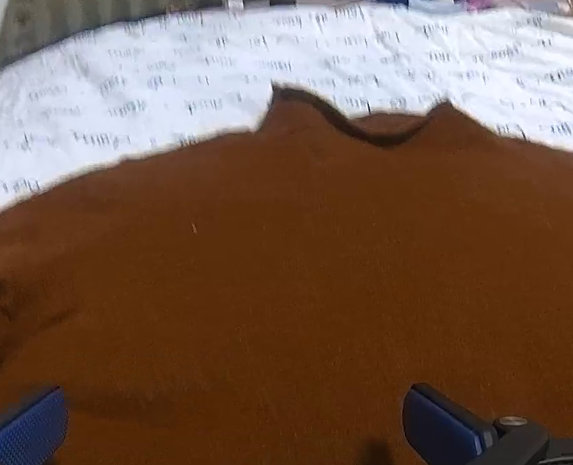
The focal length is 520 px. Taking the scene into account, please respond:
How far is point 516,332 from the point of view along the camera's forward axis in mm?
194

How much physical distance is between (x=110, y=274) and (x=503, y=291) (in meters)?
0.178

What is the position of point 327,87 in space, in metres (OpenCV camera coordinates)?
(0.037, -0.127, 0.448)

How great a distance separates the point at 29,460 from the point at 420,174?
10.02 inches

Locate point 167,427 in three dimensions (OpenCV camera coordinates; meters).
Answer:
(-0.041, 0.068, 0.171)

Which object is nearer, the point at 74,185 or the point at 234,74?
the point at 74,185

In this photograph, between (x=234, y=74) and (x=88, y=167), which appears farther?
(x=234, y=74)

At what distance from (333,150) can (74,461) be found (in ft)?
0.763

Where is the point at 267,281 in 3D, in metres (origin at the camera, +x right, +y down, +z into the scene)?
(-0.008, 0.022, 0.232)

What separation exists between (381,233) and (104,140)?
0.698 ft

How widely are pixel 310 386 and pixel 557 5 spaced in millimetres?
1593

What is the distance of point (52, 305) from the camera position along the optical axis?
0.218 meters

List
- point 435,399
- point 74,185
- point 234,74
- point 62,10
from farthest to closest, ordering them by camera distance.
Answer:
point 62,10 → point 234,74 → point 74,185 → point 435,399

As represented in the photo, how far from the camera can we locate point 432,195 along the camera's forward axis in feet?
0.912

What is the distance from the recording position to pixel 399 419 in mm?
170

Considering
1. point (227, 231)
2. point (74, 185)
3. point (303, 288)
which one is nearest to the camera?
point (303, 288)

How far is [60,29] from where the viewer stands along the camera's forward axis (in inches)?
39.86

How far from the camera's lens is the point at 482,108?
40.4 centimetres

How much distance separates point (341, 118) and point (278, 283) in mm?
158

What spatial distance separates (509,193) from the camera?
0.267 metres

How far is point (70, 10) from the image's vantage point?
1013mm

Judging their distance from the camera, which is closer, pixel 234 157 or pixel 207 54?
pixel 234 157

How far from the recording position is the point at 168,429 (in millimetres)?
171
